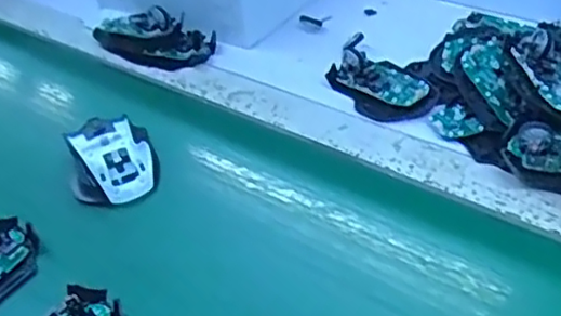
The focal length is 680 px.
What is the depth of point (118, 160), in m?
0.578
